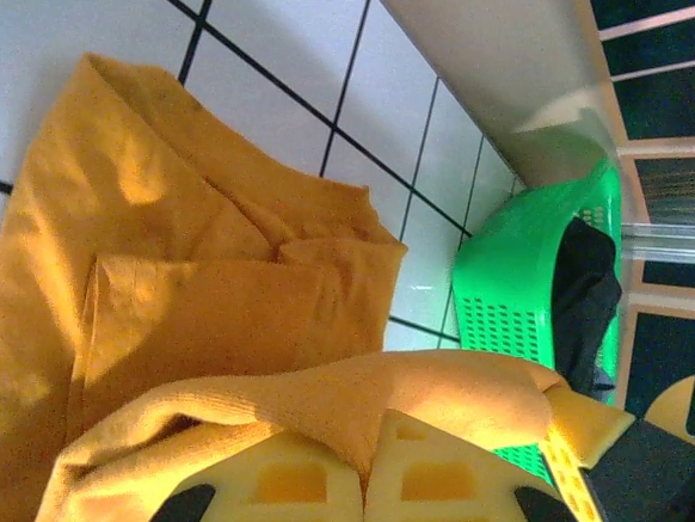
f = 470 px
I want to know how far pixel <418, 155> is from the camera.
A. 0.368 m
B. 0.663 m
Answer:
A. 0.368 m
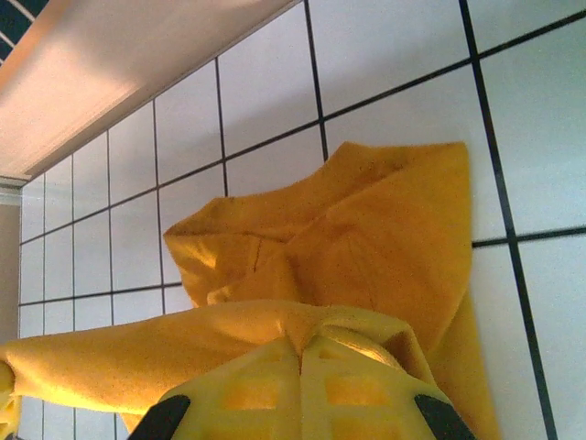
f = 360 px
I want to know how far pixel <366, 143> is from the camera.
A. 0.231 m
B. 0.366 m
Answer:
A. 0.231 m
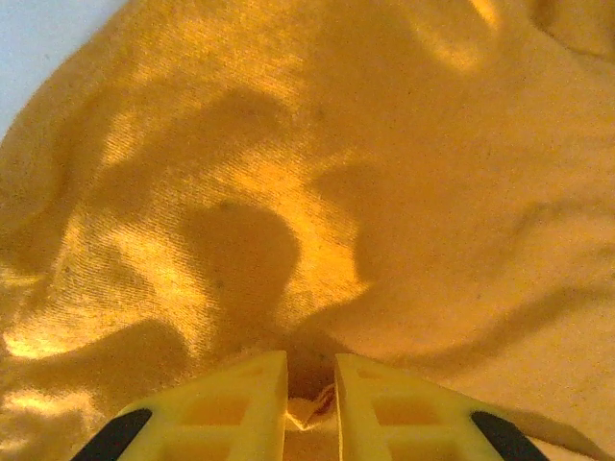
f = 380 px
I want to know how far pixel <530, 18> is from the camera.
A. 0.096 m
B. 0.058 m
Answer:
A. 0.096 m
